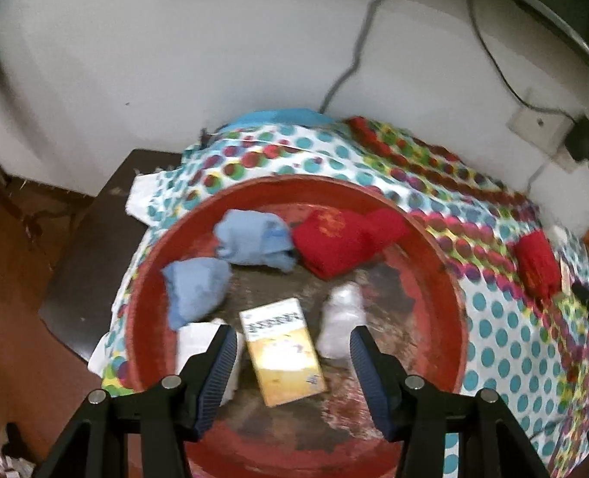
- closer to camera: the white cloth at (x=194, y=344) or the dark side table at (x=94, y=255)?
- I'd say the white cloth.
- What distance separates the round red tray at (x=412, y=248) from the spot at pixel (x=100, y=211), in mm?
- Looks like 622 mm.
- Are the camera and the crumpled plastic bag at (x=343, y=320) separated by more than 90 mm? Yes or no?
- Yes
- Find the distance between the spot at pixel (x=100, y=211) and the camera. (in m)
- Depth: 0.490 m.
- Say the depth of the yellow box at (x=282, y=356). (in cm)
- The depth is 20.3 cm.
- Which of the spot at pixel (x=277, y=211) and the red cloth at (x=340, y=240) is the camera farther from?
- The spot at pixel (x=277, y=211), I'd say.
